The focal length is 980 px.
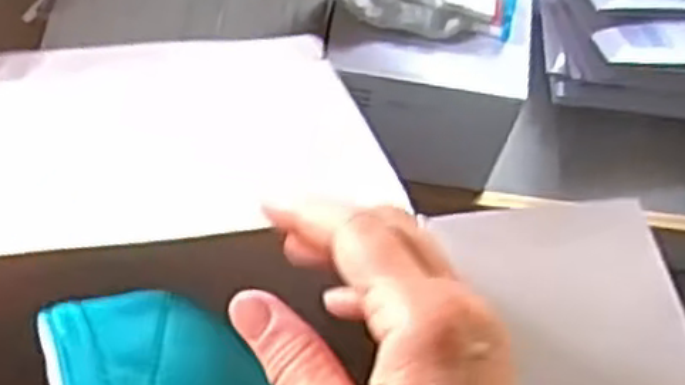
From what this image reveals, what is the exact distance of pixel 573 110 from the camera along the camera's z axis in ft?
3.445

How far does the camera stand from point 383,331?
0.318 metres

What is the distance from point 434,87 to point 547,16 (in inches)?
10.49

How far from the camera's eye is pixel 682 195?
41.43 inches

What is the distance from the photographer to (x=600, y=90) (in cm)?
103.8

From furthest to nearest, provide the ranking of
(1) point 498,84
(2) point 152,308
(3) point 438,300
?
1. (1) point 498,84
2. (2) point 152,308
3. (3) point 438,300

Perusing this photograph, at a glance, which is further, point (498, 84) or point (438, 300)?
point (498, 84)

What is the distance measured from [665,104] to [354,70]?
356 millimetres

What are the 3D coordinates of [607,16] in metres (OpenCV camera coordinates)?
(0.272, -0.181, 1.029)

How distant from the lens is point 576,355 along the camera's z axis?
408 millimetres

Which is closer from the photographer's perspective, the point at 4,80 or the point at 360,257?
the point at 360,257

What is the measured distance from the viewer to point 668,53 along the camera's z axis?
1.001 m

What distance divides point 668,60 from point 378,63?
1.023ft

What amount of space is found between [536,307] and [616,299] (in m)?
0.032

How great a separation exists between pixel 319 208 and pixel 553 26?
0.796m

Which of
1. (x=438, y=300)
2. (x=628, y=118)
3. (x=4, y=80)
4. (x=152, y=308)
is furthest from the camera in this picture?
(x=628, y=118)

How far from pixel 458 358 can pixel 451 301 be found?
0.018 metres

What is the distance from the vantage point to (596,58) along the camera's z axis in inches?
40.38

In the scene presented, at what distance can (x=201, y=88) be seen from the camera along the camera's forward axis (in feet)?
1.706

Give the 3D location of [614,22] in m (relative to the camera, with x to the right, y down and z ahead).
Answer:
(0.278, -0.175, 1.026)

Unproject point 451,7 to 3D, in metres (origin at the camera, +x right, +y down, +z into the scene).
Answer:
(0.098, -0.168, 0.901)

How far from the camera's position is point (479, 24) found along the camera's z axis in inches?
35.46

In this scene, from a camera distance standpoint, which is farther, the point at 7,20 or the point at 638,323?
the point at 7,20
